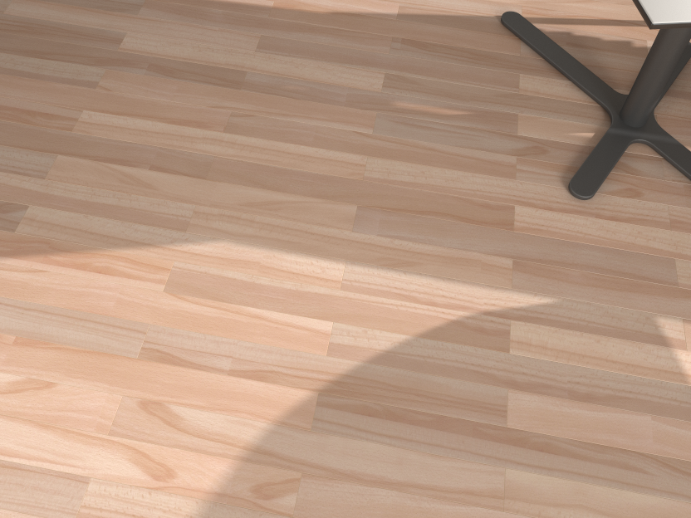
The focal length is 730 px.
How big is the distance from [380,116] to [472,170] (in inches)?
12.4

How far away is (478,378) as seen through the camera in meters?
1.71

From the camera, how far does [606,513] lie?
157cm

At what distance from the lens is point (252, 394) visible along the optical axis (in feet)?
5.48

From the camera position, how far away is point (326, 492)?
5.16ft

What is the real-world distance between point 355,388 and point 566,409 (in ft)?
1.54

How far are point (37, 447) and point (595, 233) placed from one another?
140cm

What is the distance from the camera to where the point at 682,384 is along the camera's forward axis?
1716 mm

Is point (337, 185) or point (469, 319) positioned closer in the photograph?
point (469, 319)

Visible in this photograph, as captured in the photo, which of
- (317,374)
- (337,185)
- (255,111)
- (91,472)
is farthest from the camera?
(255,111)

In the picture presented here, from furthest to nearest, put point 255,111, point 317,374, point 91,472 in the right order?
point 255,111 > point 317,374 > point 91,472

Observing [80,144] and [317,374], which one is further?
[80,144]

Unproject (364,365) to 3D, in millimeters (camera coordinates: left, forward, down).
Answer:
(-43, 1712, 237)

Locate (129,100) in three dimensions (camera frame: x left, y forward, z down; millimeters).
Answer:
(633, 2105, -462)

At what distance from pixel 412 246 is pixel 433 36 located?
32.1 inches

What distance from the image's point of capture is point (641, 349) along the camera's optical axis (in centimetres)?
176

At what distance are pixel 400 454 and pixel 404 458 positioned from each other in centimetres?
1

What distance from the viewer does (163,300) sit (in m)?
1.78

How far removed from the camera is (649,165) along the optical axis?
2.05 m

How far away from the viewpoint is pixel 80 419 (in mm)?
1630

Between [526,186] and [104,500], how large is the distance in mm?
1264

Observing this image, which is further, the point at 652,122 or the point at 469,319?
the point at 652,122

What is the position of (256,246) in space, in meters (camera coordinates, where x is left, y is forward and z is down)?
(0.22, 1.86, -0.03)
